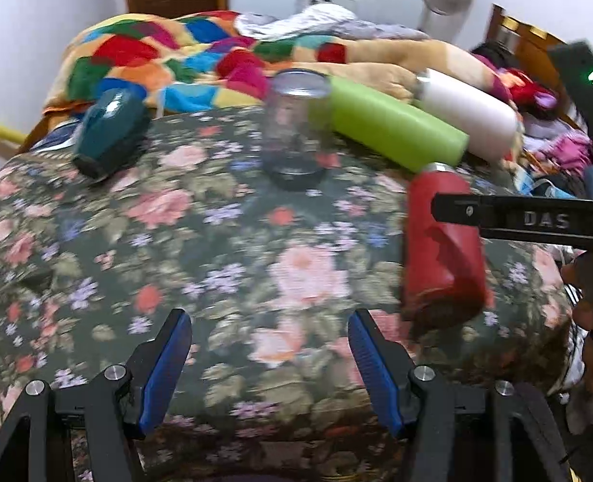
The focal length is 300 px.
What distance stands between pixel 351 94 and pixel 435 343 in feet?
0.800

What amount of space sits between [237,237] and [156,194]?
0.317 feet

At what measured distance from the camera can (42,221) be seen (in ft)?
0.876

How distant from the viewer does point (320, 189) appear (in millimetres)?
269

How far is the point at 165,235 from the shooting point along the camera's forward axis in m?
0.228

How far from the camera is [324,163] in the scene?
0.286m

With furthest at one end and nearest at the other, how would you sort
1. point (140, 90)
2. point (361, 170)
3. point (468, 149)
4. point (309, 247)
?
1. point (140, 90)
2. point (468, 149)
3. point (361, 170)
4. point (309, 247)

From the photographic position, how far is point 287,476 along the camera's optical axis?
9.64 inches

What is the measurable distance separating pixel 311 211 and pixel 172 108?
427 mm

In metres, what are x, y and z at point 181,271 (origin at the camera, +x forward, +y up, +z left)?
(0.211, -0.023, 0.087)

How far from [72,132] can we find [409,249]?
70.6cm

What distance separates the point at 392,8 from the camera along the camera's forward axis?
5.234ft

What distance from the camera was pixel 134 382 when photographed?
66 millimetres

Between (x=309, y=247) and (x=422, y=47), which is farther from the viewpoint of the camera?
(x=422, y=47)

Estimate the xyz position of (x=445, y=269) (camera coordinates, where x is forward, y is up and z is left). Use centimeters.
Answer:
(16.9, -1.8, -9.4)

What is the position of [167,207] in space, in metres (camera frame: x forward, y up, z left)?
(0.246, 0.030, 0.115)

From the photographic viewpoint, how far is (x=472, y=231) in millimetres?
181

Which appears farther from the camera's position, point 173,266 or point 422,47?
point 422,47

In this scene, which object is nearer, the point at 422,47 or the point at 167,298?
the point at 167,298

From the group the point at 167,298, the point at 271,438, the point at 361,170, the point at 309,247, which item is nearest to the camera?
the point at 271,438

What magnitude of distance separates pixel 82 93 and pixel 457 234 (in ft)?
2.548

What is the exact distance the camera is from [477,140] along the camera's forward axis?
292mm

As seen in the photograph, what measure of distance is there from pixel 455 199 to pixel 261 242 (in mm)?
145
